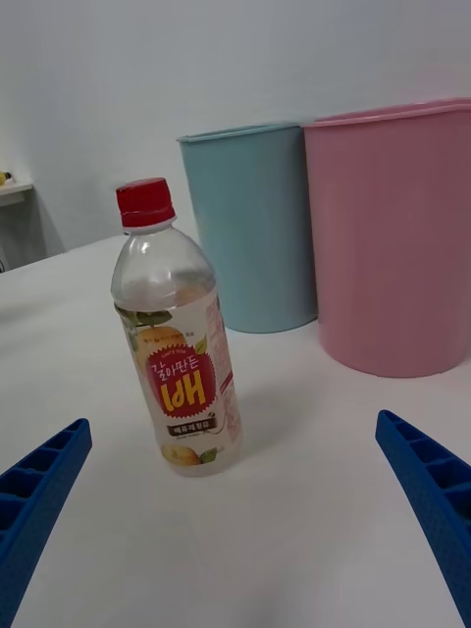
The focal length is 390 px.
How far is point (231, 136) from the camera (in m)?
0.354
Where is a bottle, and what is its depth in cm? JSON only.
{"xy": [167, 304], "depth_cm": 22.5}
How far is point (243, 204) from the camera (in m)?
0.384
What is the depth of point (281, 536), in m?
0.238
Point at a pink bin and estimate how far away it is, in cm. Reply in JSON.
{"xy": [392, 214], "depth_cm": 28.6}
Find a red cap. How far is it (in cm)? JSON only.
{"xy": [146, 201], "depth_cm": 21.4}
